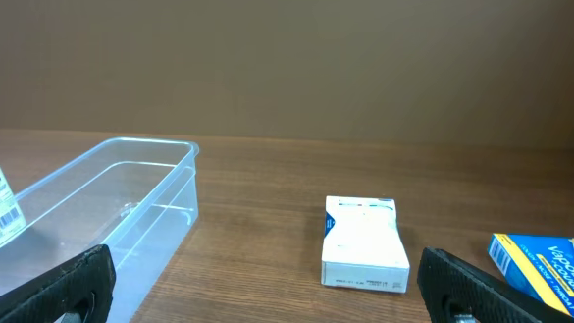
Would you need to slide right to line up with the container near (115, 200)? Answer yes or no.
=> No
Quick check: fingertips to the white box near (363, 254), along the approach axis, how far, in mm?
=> 158 mm in the pointing direction.
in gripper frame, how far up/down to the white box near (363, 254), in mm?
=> Move the gripper 147 mm down.
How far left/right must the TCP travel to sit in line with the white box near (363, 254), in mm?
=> Should be 83 mm right.
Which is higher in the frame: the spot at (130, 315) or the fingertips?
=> In the frame, the fingertips appear higher than the spot at (130, 315).
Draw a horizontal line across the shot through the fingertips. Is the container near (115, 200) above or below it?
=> The container near (115, 200) appears above the fingertips in the shot.
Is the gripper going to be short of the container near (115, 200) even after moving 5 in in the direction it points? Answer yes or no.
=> Yes
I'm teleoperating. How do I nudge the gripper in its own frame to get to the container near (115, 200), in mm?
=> It's 207 mm left, 163 mm down and 268 mm forward.
